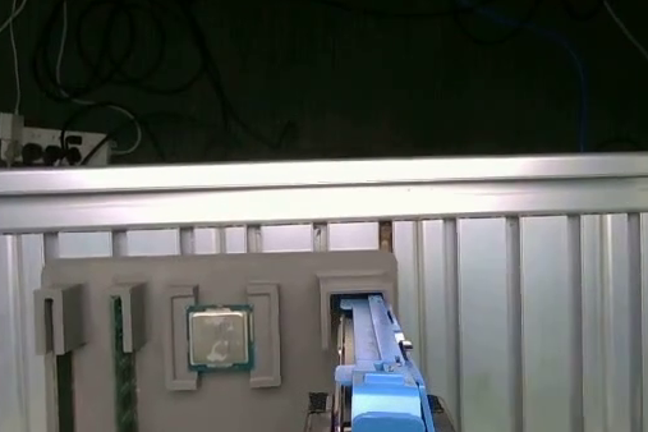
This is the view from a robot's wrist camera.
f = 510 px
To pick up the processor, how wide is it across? 37 millimetres.
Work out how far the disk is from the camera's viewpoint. 194 millimetres.
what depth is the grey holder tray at 297 millimetres.
